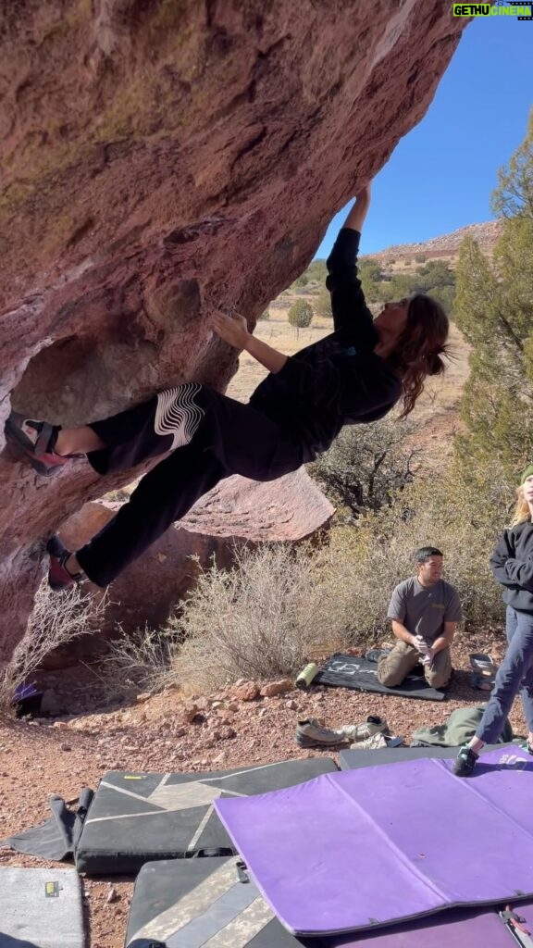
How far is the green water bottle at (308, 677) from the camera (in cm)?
740.2
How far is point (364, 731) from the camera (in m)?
6.34
